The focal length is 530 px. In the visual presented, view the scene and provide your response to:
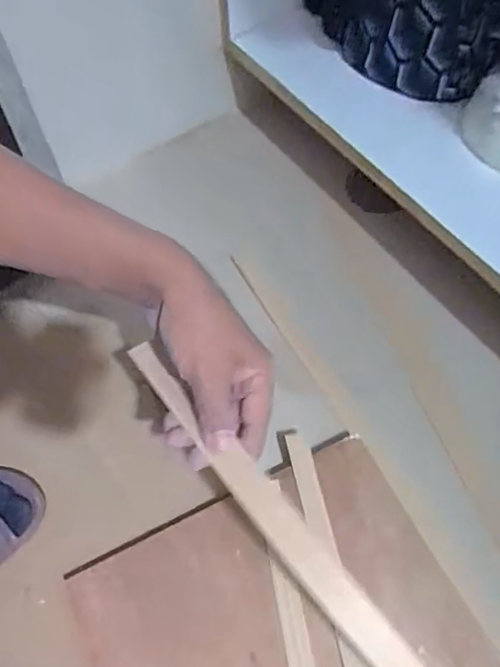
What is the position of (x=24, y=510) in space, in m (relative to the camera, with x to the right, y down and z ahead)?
(-0.227, 0.182, 0.520)

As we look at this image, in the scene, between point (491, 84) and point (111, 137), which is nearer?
point (491, 84)

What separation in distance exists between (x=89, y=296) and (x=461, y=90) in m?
0.499

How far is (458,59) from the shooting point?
0.645 meters

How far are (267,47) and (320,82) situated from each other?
128mm

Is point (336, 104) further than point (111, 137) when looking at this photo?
No

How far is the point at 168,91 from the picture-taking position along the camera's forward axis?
935 millimetres

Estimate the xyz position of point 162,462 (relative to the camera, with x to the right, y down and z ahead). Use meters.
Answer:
(-0.103, 0.157, 0.612)

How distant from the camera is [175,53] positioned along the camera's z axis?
0.869 meters

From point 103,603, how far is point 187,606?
82 mm

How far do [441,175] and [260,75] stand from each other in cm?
26.8

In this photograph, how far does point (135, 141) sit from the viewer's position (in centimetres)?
103.2

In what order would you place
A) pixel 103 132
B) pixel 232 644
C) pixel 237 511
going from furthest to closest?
pixel 103 132 > pixel 237 511 > pixel 232 644

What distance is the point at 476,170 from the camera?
65.3 cm

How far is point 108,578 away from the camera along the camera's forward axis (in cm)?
48.2

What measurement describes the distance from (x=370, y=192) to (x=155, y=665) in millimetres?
617

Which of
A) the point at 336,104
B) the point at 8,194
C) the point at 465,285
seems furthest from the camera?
the point at 336,104

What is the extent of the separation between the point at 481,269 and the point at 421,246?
7.05 inches

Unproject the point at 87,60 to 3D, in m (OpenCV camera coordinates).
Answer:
(-0.246, -0.397, 0.925)

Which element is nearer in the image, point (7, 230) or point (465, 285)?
point (7, 230)

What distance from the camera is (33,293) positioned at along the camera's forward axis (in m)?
0.705

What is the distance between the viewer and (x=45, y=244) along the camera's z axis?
0.360 m

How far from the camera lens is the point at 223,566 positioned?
48.6 cm
